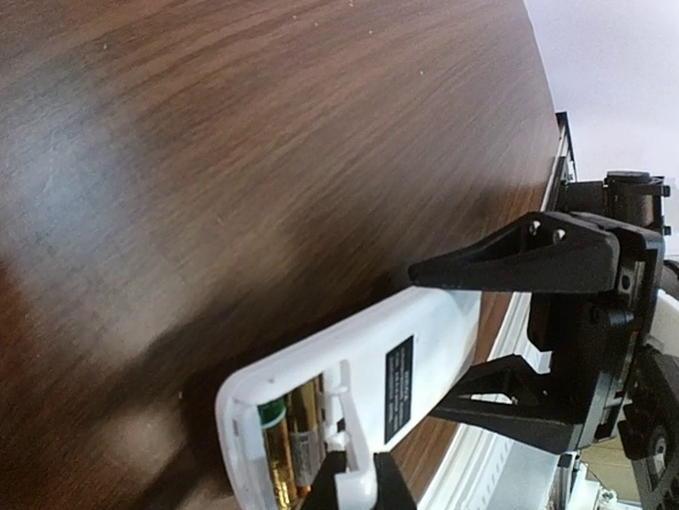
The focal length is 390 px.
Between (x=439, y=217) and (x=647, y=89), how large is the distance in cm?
57.2

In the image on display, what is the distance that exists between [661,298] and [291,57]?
17.6cm

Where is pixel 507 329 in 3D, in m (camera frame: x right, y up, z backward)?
(0.137, -0.060, -0.291)

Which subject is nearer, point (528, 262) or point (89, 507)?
point (89, 507)

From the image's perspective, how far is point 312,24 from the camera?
132 millimetres

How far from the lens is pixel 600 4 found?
0.402m

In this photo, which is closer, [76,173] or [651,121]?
[76,173]

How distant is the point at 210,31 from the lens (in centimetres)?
10.0

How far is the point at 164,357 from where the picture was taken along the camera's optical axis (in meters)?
0.092

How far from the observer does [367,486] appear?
67 mm

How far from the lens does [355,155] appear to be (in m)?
0.150

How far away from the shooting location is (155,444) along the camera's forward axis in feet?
0.286

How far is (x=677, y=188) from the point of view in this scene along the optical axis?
31.4 cm

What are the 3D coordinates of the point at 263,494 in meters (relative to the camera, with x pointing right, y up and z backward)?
(-0.020, -0.060, -0.084)

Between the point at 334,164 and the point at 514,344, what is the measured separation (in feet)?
0.830

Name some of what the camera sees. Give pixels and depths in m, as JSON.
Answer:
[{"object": "remote", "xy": [430, 342], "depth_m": 0.134}]

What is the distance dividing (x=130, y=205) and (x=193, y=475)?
7.6 centimetres

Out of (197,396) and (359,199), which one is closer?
(197,396)
